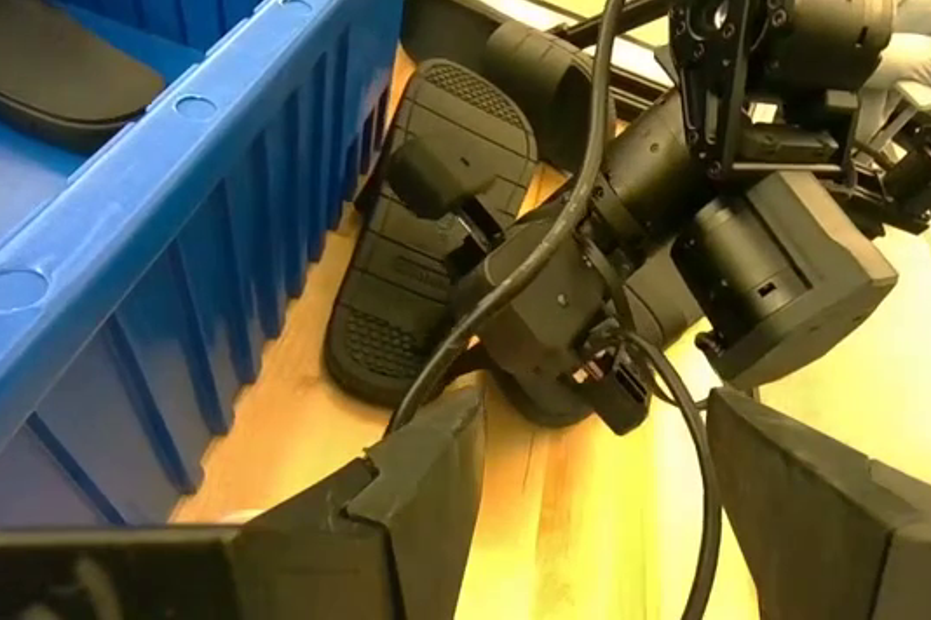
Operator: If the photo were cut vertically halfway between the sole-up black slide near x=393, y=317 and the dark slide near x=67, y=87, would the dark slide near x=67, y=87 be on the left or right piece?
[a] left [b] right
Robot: [a] left
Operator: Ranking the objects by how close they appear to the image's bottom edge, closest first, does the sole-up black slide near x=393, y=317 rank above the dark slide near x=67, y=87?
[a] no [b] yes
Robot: [b] yes
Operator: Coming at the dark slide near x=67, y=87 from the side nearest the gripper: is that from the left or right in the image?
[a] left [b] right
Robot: [b] right
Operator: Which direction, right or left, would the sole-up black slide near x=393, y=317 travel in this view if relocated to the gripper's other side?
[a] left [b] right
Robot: [b] right
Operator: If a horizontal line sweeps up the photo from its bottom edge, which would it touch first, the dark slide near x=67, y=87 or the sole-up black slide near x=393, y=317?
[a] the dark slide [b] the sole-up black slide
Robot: [b] the sole-up black slide
